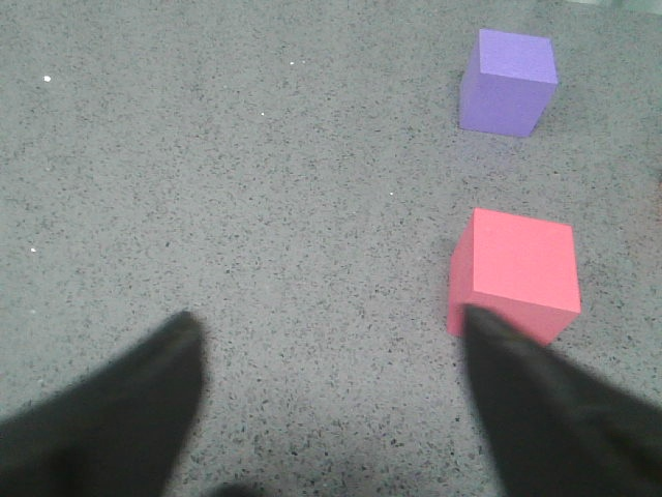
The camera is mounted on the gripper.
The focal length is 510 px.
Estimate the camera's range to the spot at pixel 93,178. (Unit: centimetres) 38.5
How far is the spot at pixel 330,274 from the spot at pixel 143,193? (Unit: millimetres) 155
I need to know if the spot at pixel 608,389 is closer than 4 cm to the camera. no
